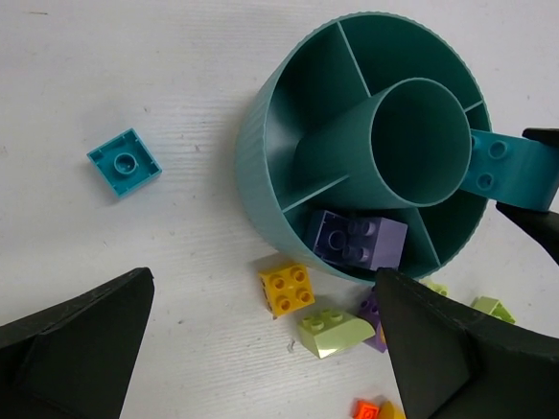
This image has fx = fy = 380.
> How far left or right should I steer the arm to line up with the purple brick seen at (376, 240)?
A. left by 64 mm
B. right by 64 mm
B. right by 64 mm
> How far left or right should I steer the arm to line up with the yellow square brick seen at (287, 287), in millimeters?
right by 14 mm
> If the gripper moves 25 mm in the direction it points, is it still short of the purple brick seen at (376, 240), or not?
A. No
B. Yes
B. Yes
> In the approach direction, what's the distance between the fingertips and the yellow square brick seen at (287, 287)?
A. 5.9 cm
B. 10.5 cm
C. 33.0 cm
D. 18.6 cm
A. 5.9 cm
